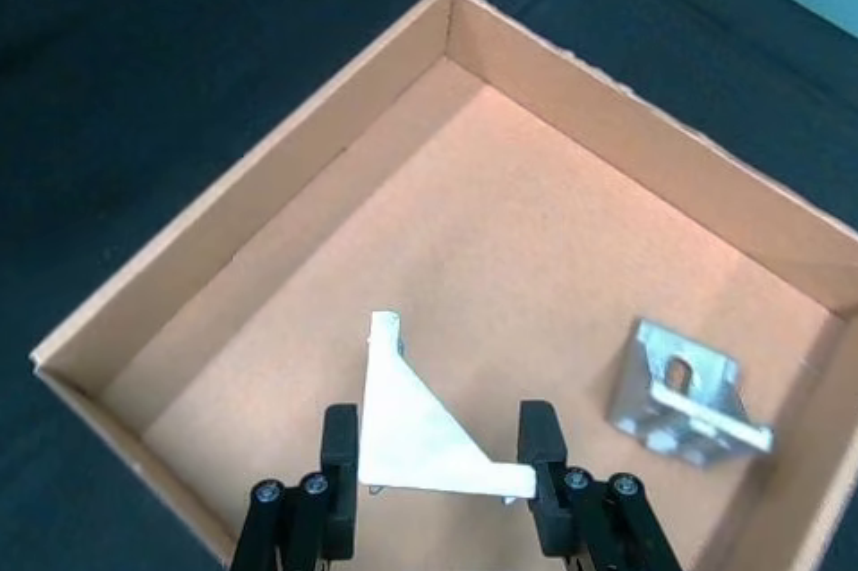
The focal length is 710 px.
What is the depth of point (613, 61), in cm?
31.4
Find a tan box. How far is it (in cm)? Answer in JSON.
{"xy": [468, 185], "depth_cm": 27.7}
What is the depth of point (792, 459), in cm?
22.2
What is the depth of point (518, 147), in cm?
28.7
